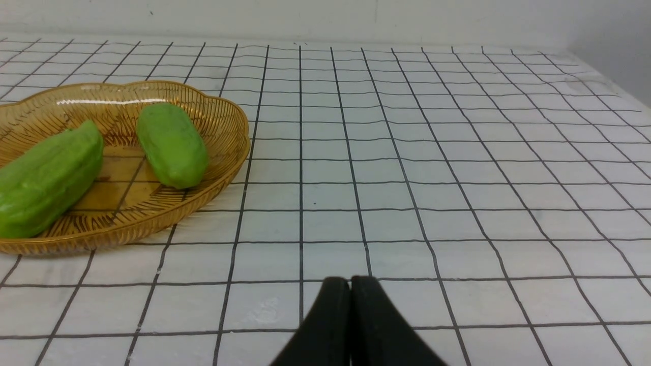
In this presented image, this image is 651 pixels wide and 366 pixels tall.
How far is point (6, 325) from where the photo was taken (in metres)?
0.277

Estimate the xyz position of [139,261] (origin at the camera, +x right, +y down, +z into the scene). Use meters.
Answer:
(-0.138, 0.049, 0.326)

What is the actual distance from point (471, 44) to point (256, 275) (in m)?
0.602

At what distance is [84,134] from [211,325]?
0.210 metres

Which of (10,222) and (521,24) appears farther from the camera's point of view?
(521,24)

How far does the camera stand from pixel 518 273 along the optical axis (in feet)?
1.105

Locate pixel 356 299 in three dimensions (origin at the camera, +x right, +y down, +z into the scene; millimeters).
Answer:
(5, 24, 101)

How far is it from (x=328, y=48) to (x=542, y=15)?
34.4 cm

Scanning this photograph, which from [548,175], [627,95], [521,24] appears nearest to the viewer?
[548,175]

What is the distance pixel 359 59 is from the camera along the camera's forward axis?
2.270 feet

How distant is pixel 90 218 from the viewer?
0.361 meters

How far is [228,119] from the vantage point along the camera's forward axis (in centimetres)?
44.8

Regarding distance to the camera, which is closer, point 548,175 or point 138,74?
point 548,175

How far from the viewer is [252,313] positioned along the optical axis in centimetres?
29.4

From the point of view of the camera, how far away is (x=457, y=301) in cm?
31.1

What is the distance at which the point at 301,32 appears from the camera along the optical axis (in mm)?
747

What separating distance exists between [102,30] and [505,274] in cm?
70.4

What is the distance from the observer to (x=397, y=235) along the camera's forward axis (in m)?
0.365

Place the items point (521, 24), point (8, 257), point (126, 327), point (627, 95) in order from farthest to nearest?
point (521, 24) > point (627, 95) > point (8, 257) > point (126, 327)

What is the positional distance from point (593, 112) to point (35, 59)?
735mm

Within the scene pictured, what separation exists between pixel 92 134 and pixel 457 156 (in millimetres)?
339

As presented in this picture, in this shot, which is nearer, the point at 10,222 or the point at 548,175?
the point at 10,222

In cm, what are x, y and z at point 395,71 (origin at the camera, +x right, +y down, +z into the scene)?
(8.6, -17.1, 65.9)
